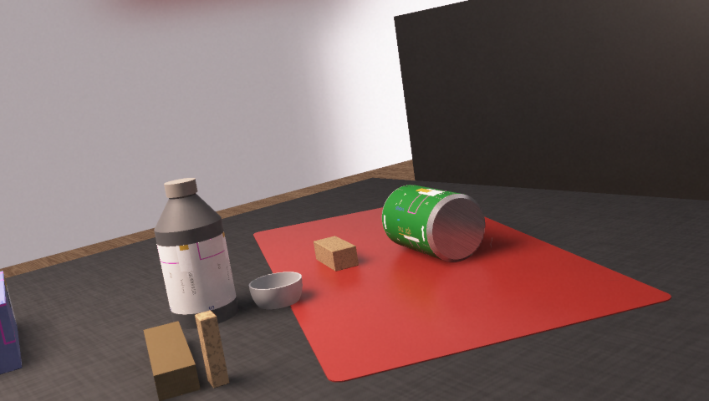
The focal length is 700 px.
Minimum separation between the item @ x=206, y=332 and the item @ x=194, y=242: 12.6 centimetres
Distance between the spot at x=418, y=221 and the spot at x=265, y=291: 18.1 centimetres
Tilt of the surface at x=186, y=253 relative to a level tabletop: 90°
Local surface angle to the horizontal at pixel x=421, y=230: 84°
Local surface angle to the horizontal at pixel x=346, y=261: 90°
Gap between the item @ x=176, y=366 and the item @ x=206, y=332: 0.8 centimetres
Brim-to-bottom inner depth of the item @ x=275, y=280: 1.7 centimetres
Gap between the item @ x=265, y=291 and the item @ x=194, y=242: 1.4 centimetres
